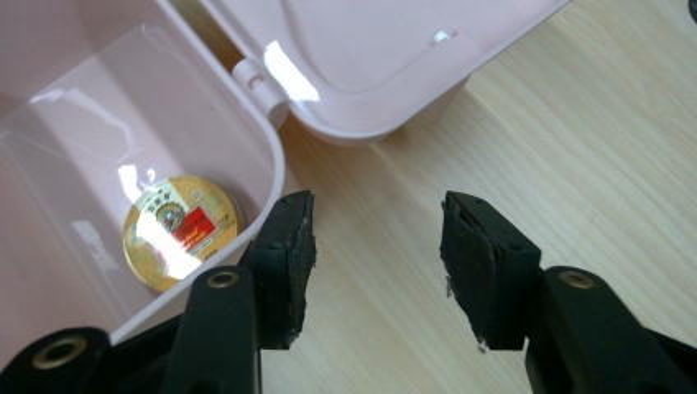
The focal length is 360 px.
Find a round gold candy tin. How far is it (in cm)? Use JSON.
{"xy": [183, 219], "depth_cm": 21.1}
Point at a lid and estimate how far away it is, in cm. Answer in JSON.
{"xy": [364, 59], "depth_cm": 15.4}
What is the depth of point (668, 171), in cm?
23.6
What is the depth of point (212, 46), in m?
0.261
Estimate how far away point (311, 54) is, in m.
0.148
